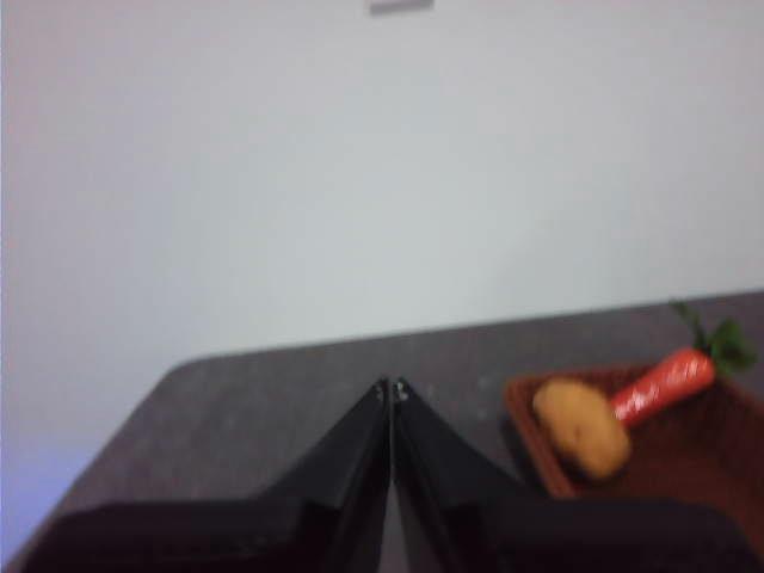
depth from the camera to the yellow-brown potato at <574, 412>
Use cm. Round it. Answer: 44 cm, roughly.
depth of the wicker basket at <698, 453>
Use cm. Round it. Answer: 47 cm, roughly.
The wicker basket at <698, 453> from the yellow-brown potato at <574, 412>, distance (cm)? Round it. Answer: About 13 cm.
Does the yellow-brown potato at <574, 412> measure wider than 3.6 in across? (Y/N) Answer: N
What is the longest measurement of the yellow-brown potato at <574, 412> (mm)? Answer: Roughly 93 mm.
